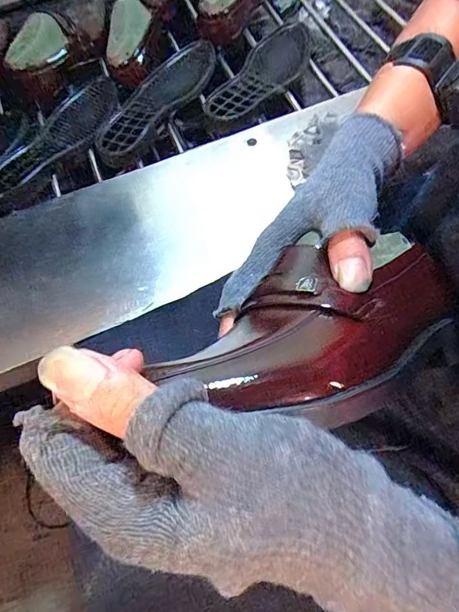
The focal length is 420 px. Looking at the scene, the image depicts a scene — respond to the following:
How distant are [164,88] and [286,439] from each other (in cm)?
65.4

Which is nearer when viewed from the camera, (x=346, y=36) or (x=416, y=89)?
(x=416, y=89)

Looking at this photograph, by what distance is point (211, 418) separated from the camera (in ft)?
0.472

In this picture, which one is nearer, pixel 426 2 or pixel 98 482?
pixel 98 482

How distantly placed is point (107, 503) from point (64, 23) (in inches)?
32.34

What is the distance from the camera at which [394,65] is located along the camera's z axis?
0.342m

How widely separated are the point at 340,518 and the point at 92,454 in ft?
0.301

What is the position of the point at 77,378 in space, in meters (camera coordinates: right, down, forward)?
(-0.055, 0.026, 0.151)

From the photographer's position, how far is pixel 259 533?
133 mm

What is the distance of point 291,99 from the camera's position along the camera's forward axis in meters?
0.652

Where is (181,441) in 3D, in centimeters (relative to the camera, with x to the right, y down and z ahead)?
(-1.6, 4.5, 13.7)

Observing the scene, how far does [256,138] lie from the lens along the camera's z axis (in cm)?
57.4

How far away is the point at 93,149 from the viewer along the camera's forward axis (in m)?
0.595

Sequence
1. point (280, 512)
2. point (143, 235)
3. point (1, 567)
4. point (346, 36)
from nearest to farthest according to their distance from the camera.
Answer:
point (280, 512)
point (143, 235)
point (346, 36)
point (1, 567)

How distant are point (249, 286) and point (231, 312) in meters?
0.022

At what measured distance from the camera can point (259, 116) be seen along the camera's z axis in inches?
24.96

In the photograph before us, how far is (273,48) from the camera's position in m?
0.673

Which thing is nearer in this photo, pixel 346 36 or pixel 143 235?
pixel 143 235

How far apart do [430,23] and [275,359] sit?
13.08 inches

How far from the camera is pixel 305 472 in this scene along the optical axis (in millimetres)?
142

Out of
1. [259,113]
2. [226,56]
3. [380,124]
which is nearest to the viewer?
[380,124]

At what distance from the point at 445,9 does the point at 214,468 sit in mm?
408

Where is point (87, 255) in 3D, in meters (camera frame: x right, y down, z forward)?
(-0.176, -0.063, 0.517)
